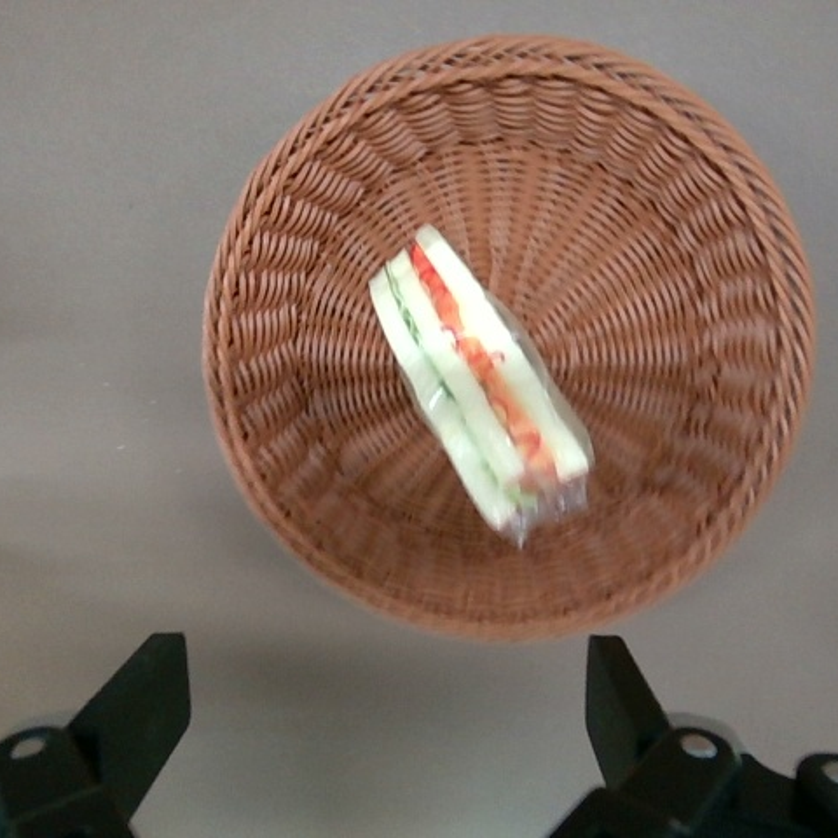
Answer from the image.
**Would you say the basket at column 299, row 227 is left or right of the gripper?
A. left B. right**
A. left

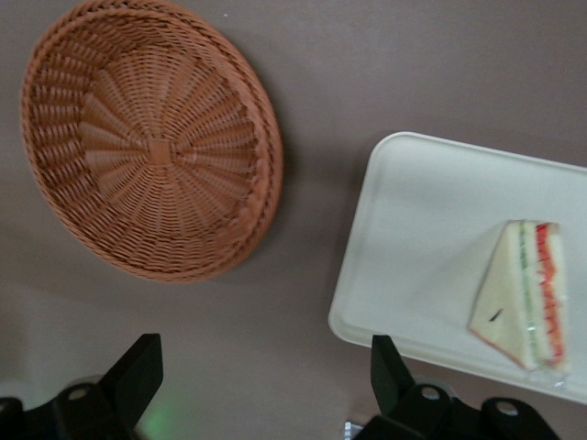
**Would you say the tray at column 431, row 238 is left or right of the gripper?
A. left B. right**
B. right

